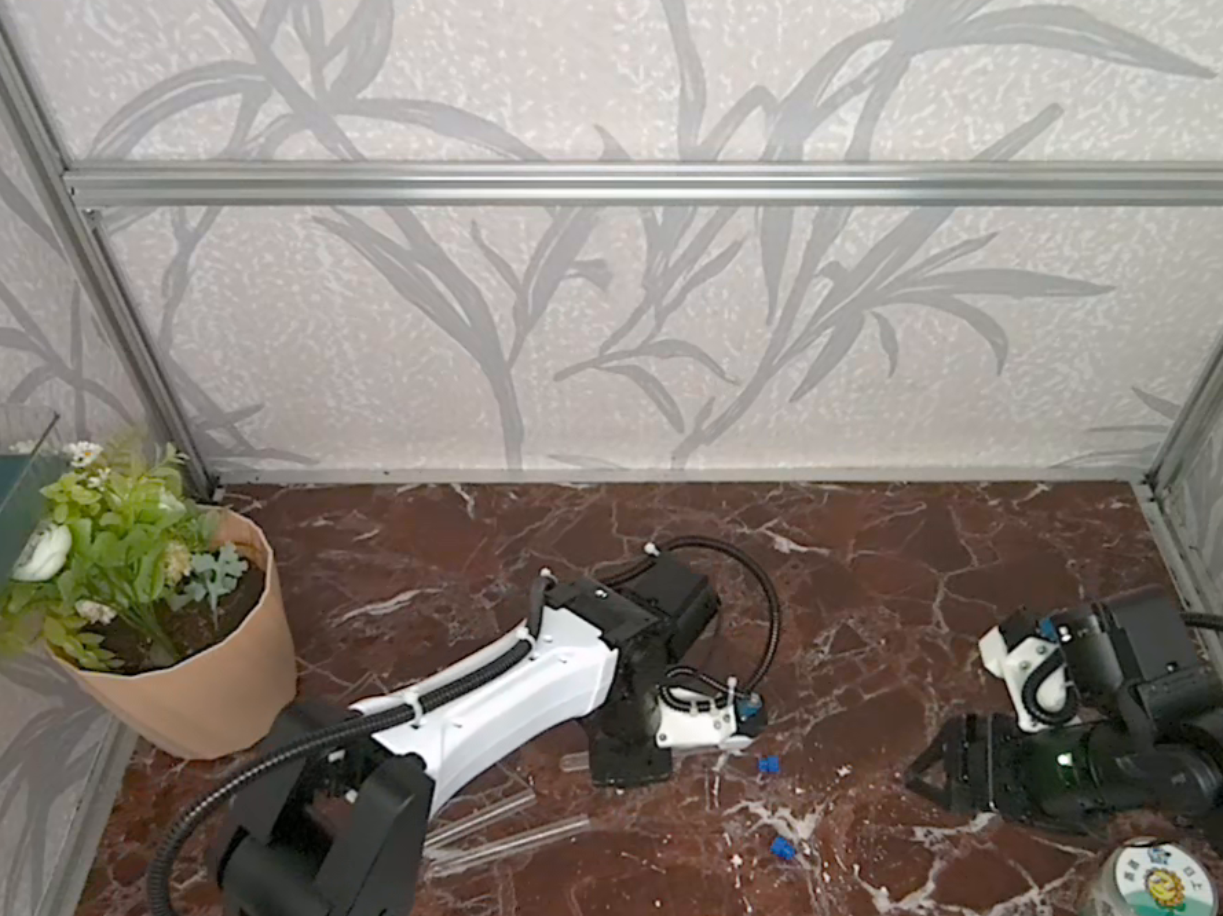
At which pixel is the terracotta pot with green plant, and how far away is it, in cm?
(171, 618), 95.4 cm
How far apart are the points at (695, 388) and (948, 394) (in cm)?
29.9
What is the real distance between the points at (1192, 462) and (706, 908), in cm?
81.0
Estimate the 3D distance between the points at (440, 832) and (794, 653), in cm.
40.2
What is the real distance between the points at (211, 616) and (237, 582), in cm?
4.7
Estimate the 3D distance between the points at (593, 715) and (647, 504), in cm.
48.6
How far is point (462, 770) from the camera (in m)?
0.562
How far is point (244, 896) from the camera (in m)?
0.521
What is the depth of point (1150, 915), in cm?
80.8
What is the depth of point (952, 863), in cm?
92.3
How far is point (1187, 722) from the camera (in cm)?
51.4
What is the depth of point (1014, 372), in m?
1.170
